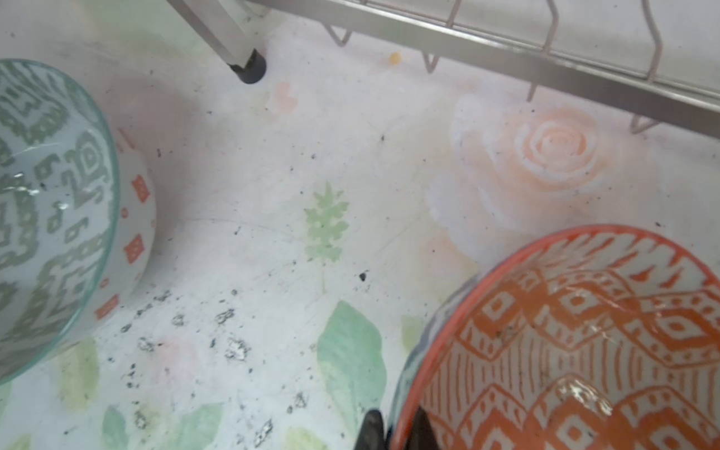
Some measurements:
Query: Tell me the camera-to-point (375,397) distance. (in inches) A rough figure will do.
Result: 6
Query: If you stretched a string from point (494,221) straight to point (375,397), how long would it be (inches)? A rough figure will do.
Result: 3
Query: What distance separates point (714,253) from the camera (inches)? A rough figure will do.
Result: 6
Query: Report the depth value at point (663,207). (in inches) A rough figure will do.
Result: 6
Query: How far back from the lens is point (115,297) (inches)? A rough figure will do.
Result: 6
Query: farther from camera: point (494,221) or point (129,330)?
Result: point (129,330)
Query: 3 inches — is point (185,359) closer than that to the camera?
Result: nope
